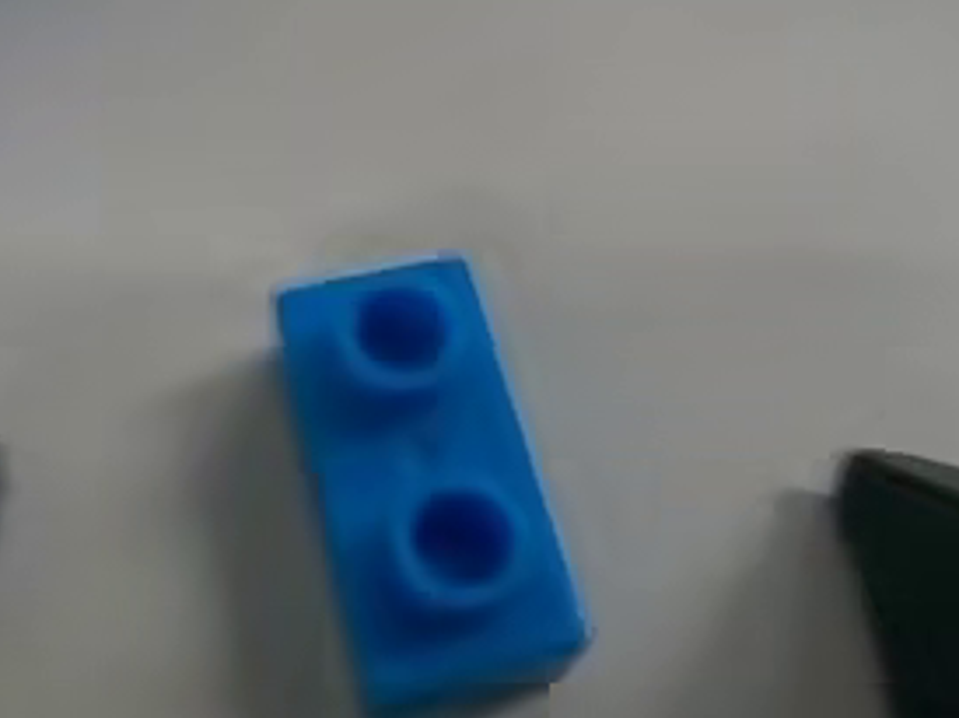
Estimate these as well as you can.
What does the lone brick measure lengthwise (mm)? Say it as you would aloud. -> thirty-two millimetres
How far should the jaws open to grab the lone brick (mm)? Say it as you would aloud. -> sixteen millimetres
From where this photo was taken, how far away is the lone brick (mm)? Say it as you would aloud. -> ninety-eight millimetres
